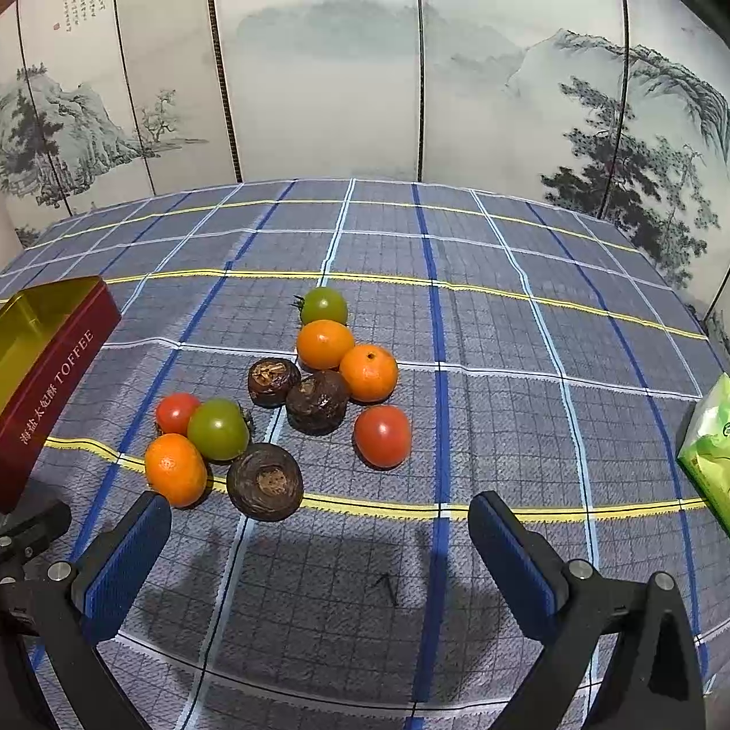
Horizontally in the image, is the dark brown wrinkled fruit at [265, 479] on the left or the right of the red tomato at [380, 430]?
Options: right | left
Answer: left
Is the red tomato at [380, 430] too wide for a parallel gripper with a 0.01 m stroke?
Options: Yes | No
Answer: Yes
